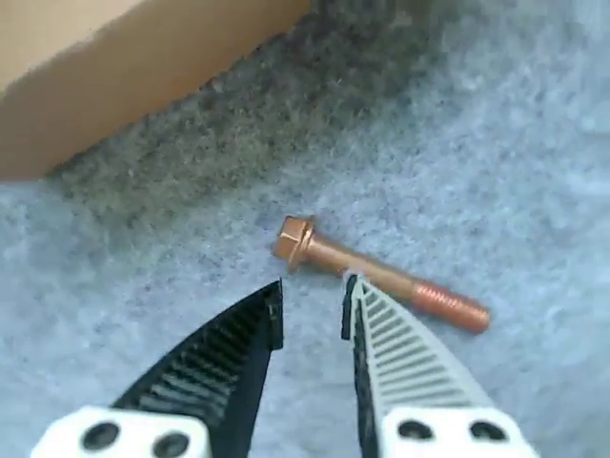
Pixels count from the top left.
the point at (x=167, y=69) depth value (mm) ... 109
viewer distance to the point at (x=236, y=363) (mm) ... 96
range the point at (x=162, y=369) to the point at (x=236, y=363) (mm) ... 16
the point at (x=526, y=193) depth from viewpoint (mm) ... 136
